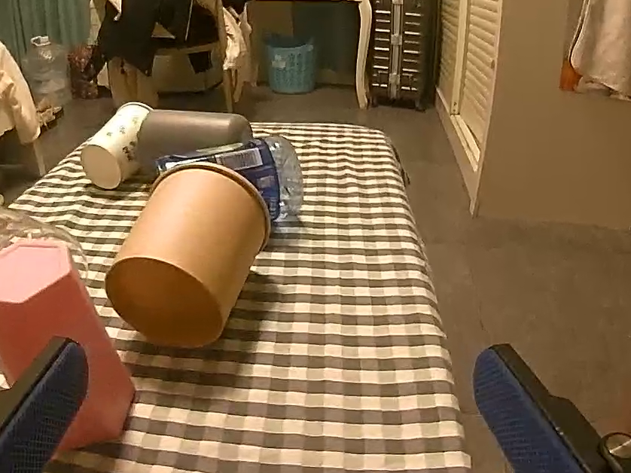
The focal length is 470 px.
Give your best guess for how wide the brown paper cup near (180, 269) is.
roughly 71 millimeters
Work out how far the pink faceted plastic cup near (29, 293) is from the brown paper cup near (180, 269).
roughly 81 millimeters
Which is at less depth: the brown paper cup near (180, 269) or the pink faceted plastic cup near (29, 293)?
the pink faceted plastic cup
